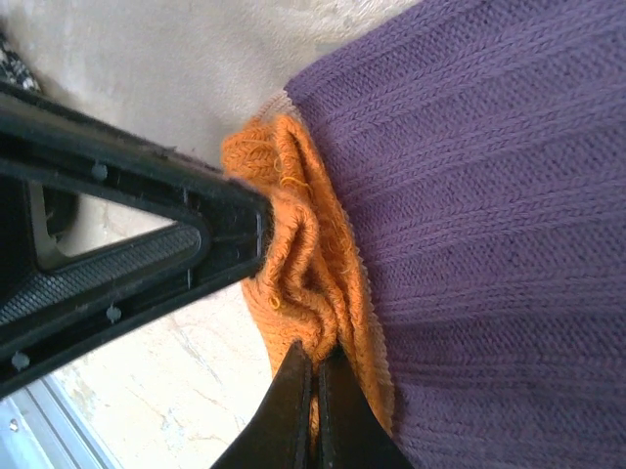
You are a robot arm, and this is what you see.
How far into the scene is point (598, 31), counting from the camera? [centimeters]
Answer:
6.3 centimeters
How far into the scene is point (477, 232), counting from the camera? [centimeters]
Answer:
8.5 centimeters
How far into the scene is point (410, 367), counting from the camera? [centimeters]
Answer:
9.6 centimeters
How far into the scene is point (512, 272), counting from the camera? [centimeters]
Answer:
8.2 centimeters
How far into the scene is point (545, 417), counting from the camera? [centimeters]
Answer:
8.2 centimeters
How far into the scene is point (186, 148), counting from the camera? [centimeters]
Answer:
13.0 centimeters
